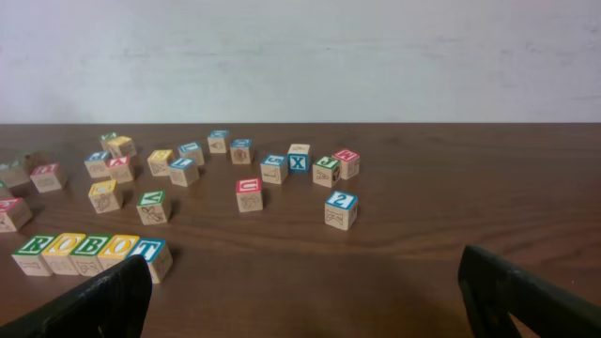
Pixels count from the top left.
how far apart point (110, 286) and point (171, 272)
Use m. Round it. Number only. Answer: 0.26
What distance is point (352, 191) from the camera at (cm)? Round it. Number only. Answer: 42
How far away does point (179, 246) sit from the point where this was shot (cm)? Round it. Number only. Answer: 34
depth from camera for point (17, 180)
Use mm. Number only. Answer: 465
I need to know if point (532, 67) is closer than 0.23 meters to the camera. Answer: No
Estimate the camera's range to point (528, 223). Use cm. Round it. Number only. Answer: 34
